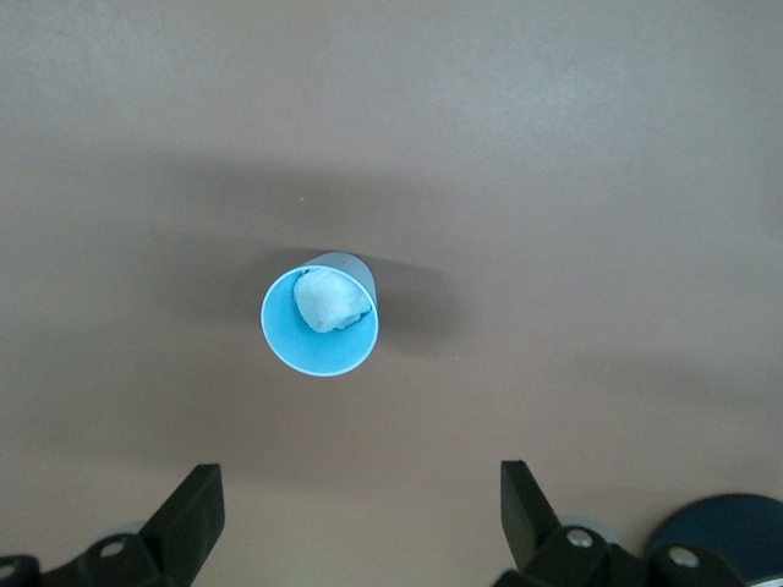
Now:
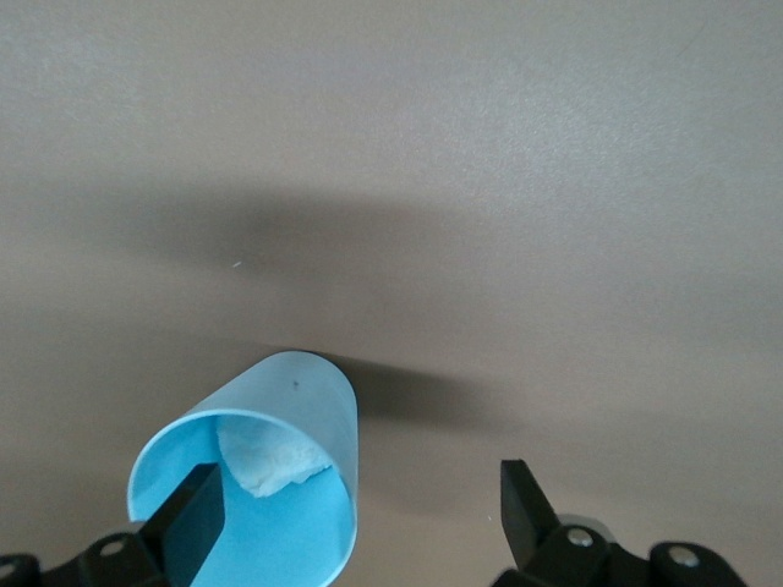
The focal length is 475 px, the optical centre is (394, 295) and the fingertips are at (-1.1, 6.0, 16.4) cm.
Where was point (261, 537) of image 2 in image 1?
[325, 347]
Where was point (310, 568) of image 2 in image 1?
[348, 360]
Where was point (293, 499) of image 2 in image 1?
[339, 333]
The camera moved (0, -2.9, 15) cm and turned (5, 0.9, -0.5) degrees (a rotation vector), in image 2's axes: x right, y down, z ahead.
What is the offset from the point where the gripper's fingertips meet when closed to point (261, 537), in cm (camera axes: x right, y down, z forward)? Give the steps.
Same point in image 1: (325, 347)
Lens distortion: small
Corrected for the turn = (325, 347) rotated by (-5, -0.9, 0.5) degrees = (316, 389)
Shift in y = 389 - 537 = -148 px
Pixels from centre = 389 - 295 = 94 px
Depth = (focal length * move down - pixels from centre * move ahead) / shift = (475 * (-2.9) - 94 * 15) / (-148) = (-1377.5 - 1410) / (-148) = -2787.5 / (-148) = 18.8 cm
Right of the camera = (x - centre x) * depth / focal length = (261 - 394) * 18.8 / 475 = -5.3 cm
Down from the camera = (y - centre y) * depth / focal length = (537 - 295) * 18.8 / 475 = 9.6 cm
From the fingertips = (right, down, depth) - fingertips = (-5.3, 9.6, 18.8) - (-1.1, 6.0, 16.4) = (-4.2, 3.6, 2.4) cm
Between the fingers? no
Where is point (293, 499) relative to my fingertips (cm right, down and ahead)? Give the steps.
Same point in image 1: (339, 333)
Lens distortion: small
Corrected for the turn = (339, 333) rotated by (-5, -0.9, 0.5) degrees = (330, 375)
Shift in y = 375 - 499 = -124 px
Pixels from centre = 375 - 295 = 80 px
Depth = (focal length * move down - pixels from centre * move ahead) / shift = (475 * (-2.9) - 80 * 15) / (-124) = (-1377.5 - 1200) / (-124) = -2577.5 / (-124) = 20.8 cm
Right of the camera = (x - centre x) * depth / focal length = (293 - 394) * 20.8 / 475 = -4.4 cm
Down from the camera = (y - centre y) * depth / focal length = (499 - 295) * 20.8 / 475 = 8.9 cm
From the fingertips = (right, down, depth) - fingertips = (-4.4, 8.9, 20.8) - (-1.1, 6.0, 16.4) = (-3.3, 2.9, 4.4) cm
Between the fingers? no
